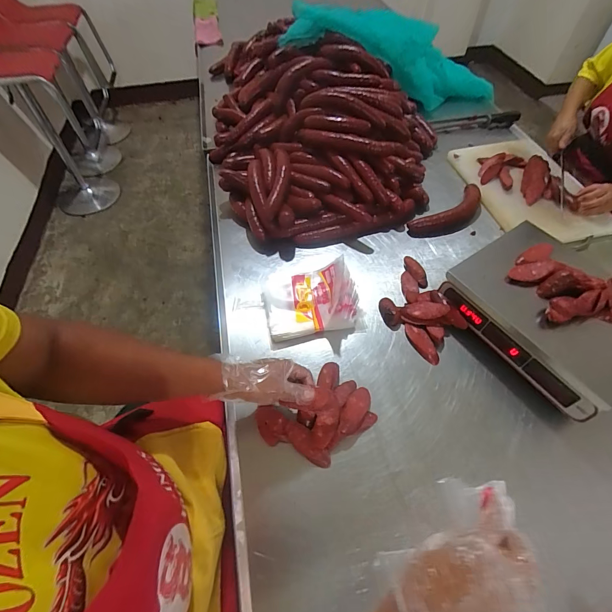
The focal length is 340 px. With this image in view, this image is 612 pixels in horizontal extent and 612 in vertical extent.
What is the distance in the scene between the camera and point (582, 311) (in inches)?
23.57

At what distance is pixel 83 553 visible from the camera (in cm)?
27.1

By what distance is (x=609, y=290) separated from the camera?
0.609m

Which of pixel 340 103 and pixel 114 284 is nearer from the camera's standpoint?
pixel 340 103

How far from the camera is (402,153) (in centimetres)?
95.4

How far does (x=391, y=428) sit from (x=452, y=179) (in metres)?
0.771

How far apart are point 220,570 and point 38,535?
0.433m

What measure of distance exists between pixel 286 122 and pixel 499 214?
2.201ft

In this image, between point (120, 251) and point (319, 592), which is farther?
point (120, 251)

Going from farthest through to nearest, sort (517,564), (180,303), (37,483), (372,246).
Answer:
(180,303) > (372,246) > (517,564) > (37,483)

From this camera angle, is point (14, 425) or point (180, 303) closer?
point (14, 425)

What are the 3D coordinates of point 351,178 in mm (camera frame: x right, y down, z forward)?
(119, -333, 881)

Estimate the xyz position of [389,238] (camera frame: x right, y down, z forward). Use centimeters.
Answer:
(22.7, -18.1, 90.4)

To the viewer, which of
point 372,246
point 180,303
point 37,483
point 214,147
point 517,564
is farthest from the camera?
point 180,303

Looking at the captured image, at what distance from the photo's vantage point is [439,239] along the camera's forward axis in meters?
0.896

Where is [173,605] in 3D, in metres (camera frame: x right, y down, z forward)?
(-0.130, 0.294, 0.340)

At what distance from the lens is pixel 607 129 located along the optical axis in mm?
915

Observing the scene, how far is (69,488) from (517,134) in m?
1.418

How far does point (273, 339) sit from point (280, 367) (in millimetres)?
169

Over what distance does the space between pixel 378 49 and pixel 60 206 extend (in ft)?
6.529

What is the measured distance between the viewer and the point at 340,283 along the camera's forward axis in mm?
744

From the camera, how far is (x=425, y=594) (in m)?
0.352

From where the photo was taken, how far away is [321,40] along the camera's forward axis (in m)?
1.061
